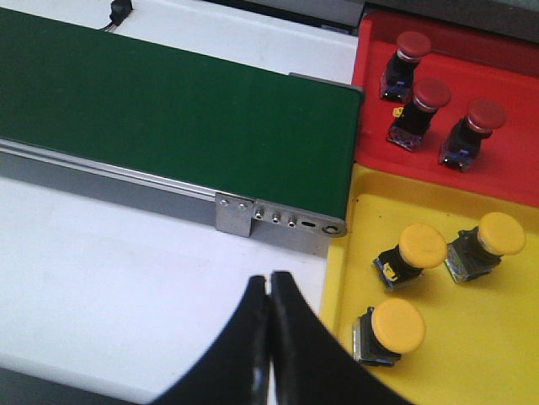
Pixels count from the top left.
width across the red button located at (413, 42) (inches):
1.4
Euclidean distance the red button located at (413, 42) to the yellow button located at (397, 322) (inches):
12.0
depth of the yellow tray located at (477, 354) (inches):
14.2
